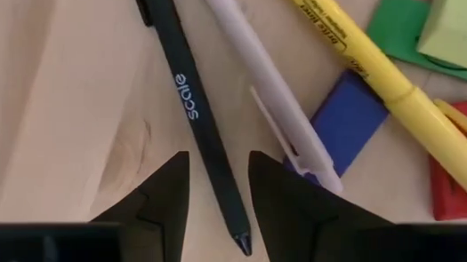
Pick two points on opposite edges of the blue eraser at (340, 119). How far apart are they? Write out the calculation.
Real span ~ 2.2 cm
Edge pixels: (321, 105), (367, 139)
Span in pixels = sqrt((367 - 321)**2 + (139 - 105)**2) = 57 px
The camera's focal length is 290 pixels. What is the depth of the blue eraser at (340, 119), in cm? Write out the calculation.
Depth = focal length * real span / span in pixels = 290 * 2.2 / 57 = 11.2 cm
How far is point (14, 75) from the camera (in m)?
0.119
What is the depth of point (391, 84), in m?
0.096
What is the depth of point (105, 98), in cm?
11.8
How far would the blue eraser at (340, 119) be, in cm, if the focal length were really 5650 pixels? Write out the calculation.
Depth = focal length * real span / span in pixels = 5650 * 2.2 / 57 = 218.1 cm
